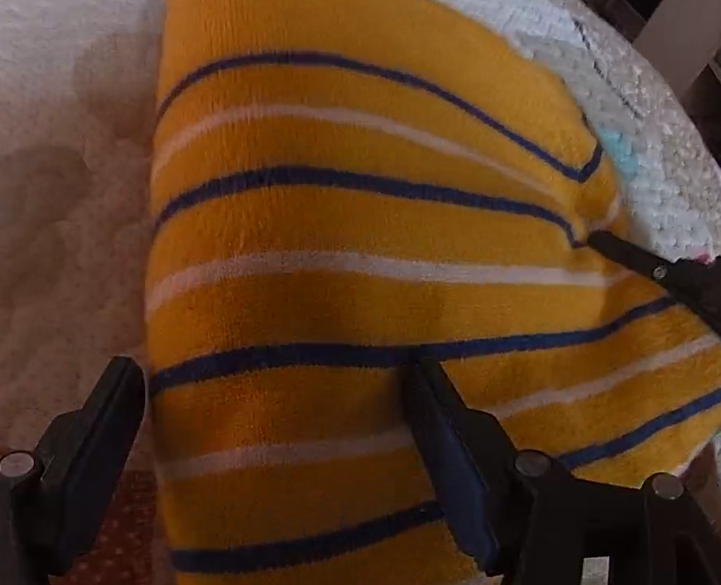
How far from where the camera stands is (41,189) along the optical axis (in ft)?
0.500

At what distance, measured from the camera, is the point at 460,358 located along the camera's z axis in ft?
0.433

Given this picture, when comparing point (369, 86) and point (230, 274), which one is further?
point (369, 86)

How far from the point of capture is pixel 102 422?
83 mm

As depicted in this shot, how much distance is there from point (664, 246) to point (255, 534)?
12.28 inches

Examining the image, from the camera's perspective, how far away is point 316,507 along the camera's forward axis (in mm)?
95

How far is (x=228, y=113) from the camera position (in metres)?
0.117

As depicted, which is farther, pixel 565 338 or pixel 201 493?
pixel 565 338

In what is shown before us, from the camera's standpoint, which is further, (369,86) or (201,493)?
(369,86)

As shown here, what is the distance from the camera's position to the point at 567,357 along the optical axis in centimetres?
15.6

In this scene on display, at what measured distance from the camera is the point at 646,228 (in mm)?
289

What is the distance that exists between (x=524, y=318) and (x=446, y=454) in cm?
7.1

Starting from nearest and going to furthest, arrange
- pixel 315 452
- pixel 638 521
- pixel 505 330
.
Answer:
pixel 638 521 < pixel 315 452 < pixel 505 330

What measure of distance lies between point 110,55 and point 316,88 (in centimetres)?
13.7

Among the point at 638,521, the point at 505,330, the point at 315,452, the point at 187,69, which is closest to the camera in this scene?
the point at 638,521

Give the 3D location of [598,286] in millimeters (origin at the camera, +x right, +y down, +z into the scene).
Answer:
(95, 0, 181)

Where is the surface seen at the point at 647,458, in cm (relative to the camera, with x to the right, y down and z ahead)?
(10.2, 5.9, 14.4)

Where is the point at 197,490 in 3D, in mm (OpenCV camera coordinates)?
(-31, 40, 89)

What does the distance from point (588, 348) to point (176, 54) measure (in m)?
0.168

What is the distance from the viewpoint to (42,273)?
0.140m

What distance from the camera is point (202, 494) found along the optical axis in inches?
3.49

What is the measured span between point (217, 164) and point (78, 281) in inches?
2.87

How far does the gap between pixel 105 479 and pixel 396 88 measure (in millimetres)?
138
